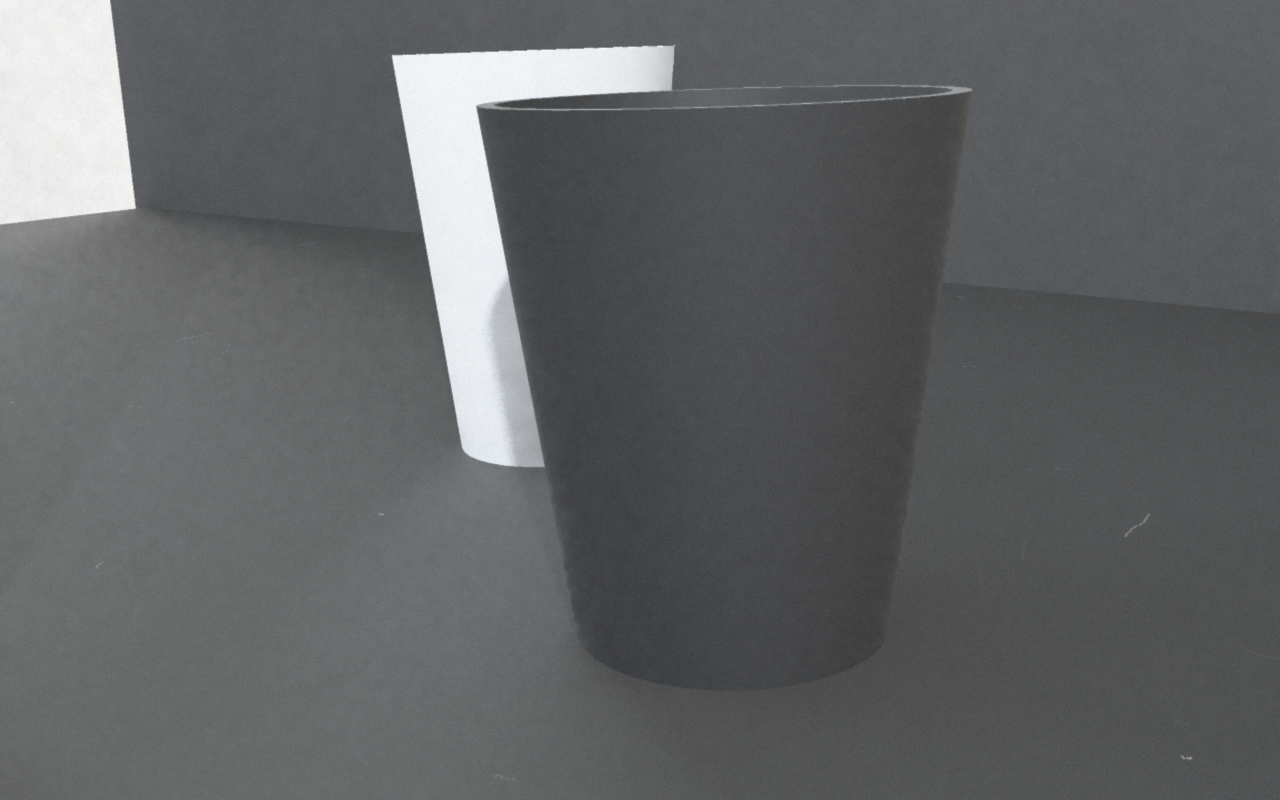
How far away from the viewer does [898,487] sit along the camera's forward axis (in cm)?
22.9

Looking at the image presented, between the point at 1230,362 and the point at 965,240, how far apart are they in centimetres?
16.5

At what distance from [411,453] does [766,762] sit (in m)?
0.186

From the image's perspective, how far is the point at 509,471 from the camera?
1.145 feet

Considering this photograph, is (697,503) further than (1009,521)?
No

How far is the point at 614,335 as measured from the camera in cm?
20.9

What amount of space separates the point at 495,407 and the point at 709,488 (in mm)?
144

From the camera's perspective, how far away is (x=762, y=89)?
10.48 inches

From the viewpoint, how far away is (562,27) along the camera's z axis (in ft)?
2.321

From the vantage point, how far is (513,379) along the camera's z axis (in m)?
0.344

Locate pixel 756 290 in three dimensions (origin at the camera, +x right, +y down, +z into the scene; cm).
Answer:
(1.7, -1.6, 20.2)

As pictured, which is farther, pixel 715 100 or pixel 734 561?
pixel 715 100

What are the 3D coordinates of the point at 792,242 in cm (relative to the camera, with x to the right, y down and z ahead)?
(2.2, -2.3, 20.0)

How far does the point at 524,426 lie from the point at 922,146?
165mm

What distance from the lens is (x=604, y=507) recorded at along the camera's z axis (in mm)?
223

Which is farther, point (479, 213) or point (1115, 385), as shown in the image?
point (1115, 385)

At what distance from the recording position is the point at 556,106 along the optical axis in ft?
0.836

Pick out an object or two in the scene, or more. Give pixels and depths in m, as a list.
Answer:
- cup [728, 359]: 0.206 m
